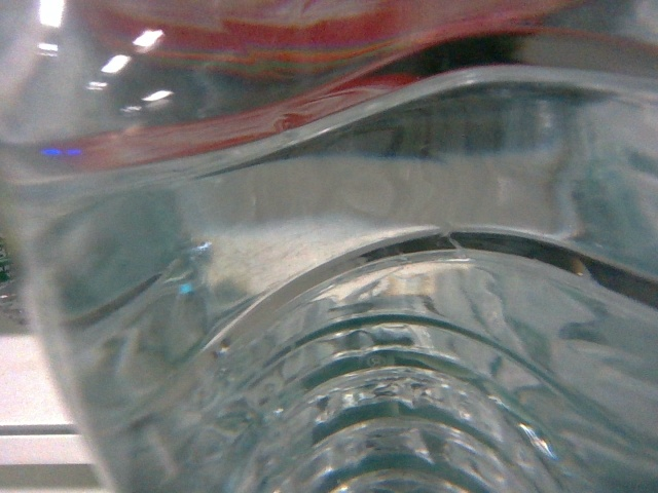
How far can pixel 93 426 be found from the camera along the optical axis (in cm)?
20.0

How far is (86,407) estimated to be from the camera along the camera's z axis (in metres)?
0.207

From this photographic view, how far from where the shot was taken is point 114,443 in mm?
189

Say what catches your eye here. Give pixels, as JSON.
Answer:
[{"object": "clear ribbed water bottle", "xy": [391, 338]}]
